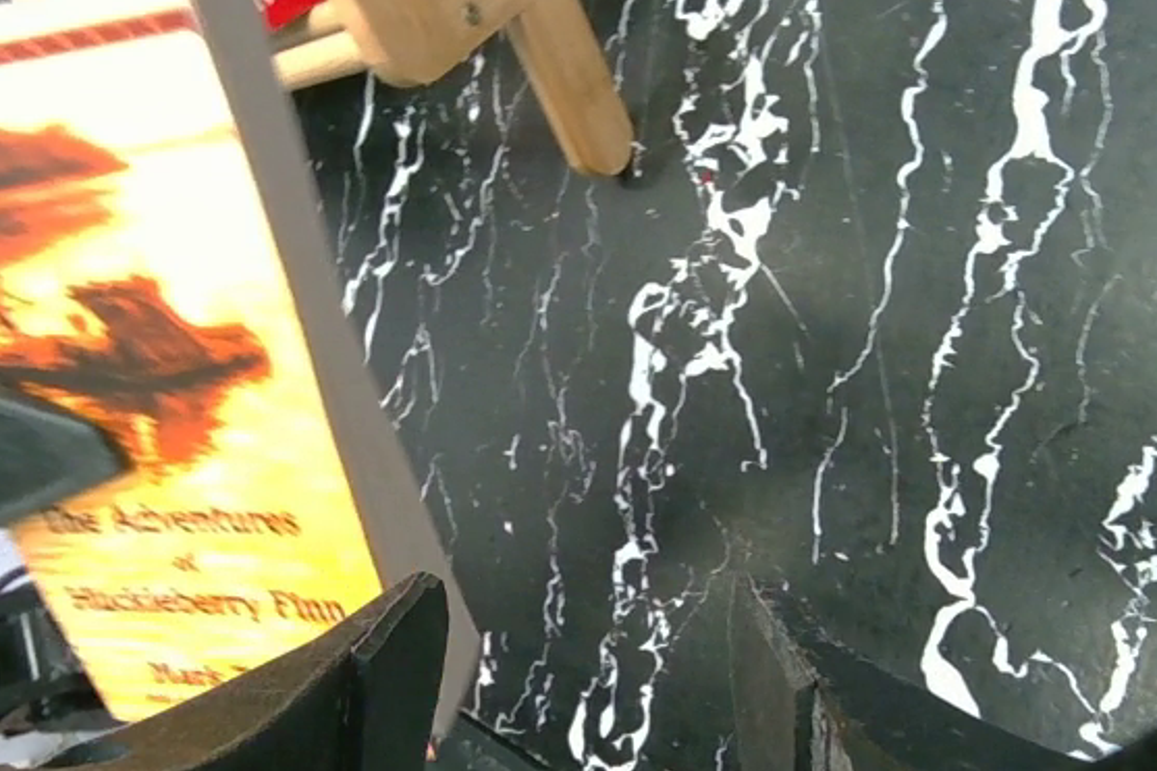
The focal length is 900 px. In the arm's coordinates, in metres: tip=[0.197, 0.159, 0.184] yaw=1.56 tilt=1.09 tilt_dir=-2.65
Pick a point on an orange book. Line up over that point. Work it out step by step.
Orange book: at (42, 148)
Going straight down, the gripper lands at: (975, 552)
Offset right in the image ≈ -0.086 m
Offset up in the image ≈ 0.082 m
Image right, in the arm's axes = (cos(yaw), sin(yaw)) = (cos(1.56), sin(1.56)) = (0.011, 1.000)
Image up, in the arm's axes = (-sin(yaw), cos(yaw)) = (-1.000, 0.011)
Move = offset right × image right + offset up × image up = -0.086 × (0.011, 1.000) + 0.082 × (-1.000, 0.011) = (-0.083, -0.085) m
Goal = tip + move = (0.197, 0.159) + (-0.083, -0.085) = (0.114, 0.074) m
Length of the move = √((-0.083)² + (-0.085)²) = 0.119 m
Lined up already (within 0.02 m)? 0.119 ≥ 0.02, so no
